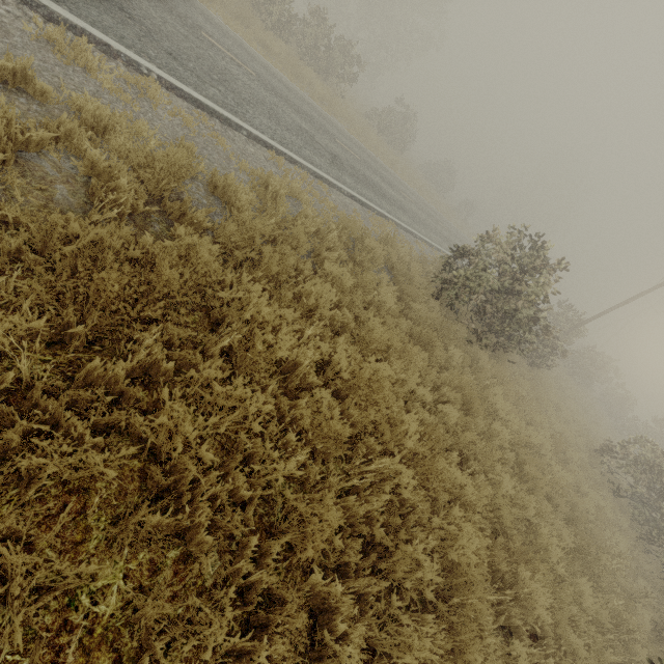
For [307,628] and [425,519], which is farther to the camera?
[425,519]

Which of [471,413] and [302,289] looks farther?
[471,413]

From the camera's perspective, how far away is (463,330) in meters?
9.73

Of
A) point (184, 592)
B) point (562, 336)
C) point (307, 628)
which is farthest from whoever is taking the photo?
point (562, 336)

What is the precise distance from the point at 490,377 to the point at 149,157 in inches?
361

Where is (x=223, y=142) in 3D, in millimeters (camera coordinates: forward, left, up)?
(6305, 2059, 3596)

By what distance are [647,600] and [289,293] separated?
1058 cm

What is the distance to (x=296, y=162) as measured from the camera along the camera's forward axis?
338 inches

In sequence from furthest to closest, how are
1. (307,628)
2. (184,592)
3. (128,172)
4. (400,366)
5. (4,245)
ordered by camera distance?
(400,366) > (128,172) > (307,628) > (4,245) > (184,592)

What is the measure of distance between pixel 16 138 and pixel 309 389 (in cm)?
389

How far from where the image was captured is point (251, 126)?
7582 millimetres

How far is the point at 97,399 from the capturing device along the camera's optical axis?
2.63 meters

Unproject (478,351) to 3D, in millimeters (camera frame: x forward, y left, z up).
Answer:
(10266, -4539, -593)

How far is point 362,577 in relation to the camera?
322cm

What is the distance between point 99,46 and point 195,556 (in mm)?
7065

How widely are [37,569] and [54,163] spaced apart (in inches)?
143

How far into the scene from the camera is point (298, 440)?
12.6 feet

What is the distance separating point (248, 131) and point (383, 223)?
5.69 meters

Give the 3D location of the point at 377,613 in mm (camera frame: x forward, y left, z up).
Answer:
(3119, -424, -2646)

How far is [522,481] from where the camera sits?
23.5ft

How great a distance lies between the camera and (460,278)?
9.62m

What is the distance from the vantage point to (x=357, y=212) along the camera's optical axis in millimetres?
10453

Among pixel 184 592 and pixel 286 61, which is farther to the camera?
pixel 286 61
